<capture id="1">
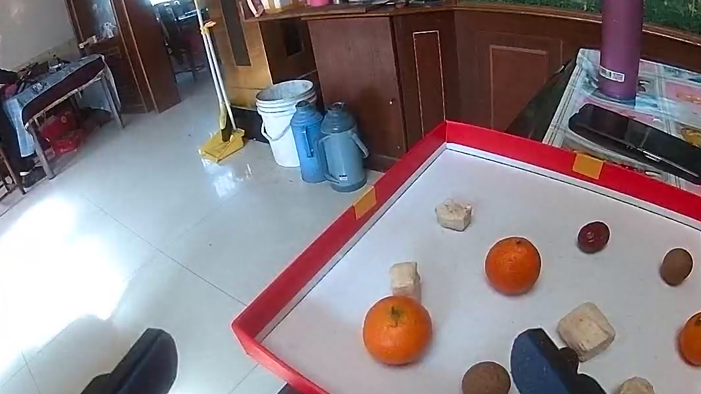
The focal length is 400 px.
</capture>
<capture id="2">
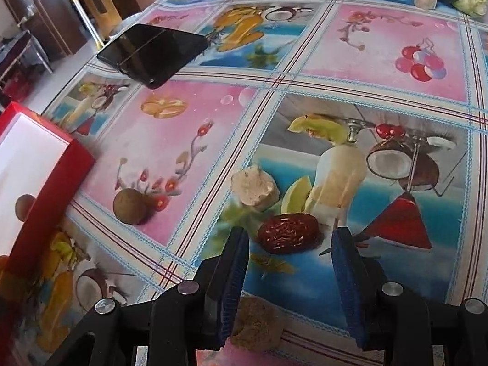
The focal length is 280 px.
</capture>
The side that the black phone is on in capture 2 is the left.
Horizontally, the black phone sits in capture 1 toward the right.
